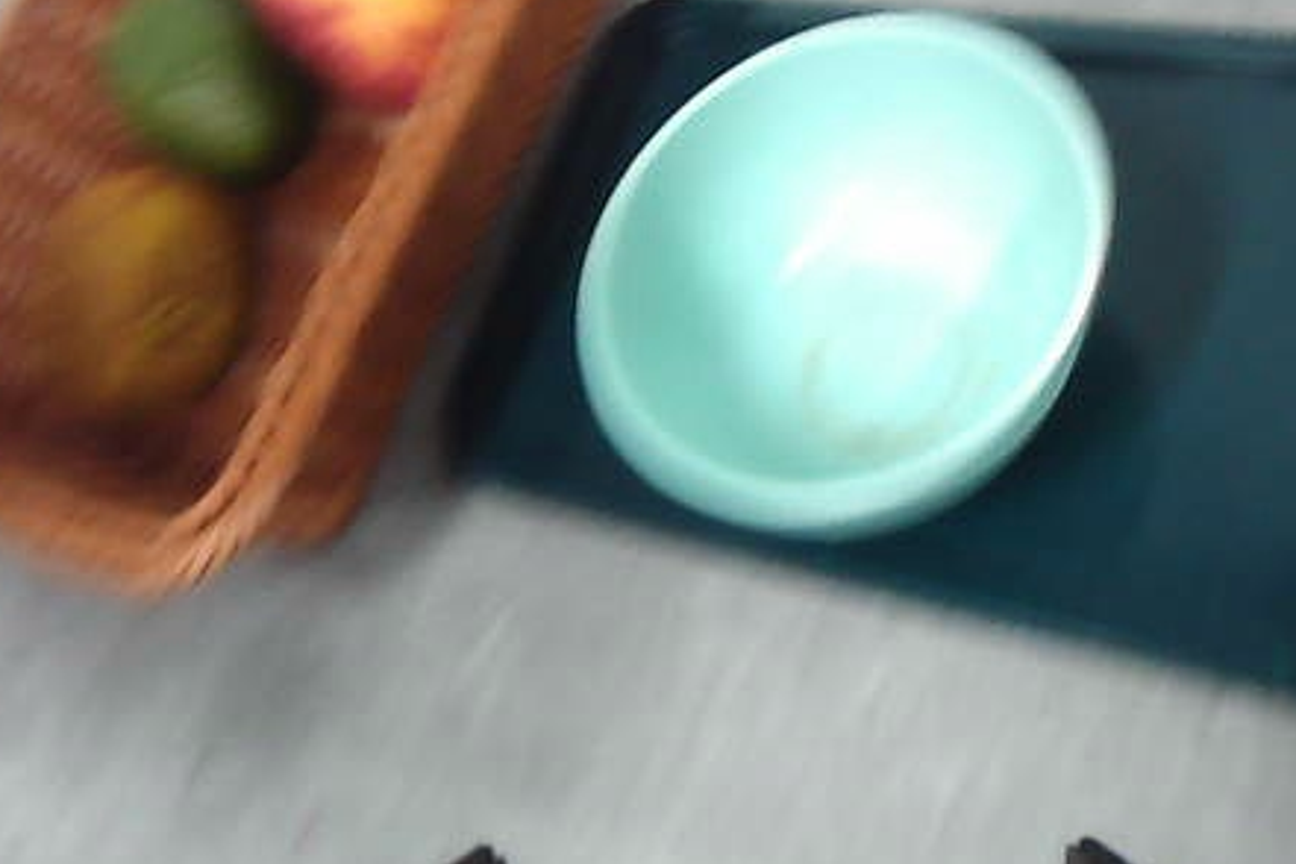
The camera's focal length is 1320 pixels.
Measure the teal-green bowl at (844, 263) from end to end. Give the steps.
Real size ≈ 12.6 cm
Edge pixels: (761, 528), (921, 15)
Size in pixels = √((921 - 761)² + (528 - 15)²) = 537 px
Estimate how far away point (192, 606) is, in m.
0.401
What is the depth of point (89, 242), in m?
0.382
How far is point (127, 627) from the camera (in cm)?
40.6
